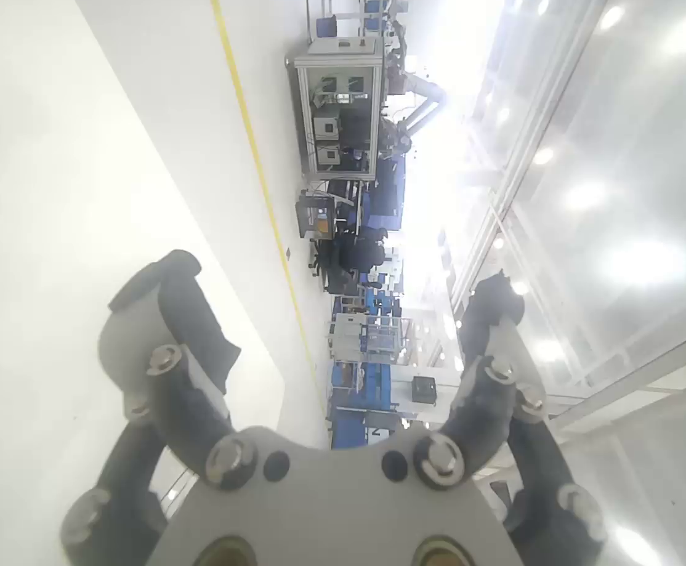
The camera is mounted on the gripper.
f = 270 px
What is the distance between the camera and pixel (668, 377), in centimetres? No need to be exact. 378 centimetres
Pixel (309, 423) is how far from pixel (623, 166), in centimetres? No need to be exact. 598 centimetres
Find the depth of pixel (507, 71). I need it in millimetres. 5147 millimetres
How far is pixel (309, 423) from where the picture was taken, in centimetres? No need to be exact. 467 centimetres
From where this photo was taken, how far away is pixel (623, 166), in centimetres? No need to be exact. 371 centimetres
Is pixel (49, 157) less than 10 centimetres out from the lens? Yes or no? no
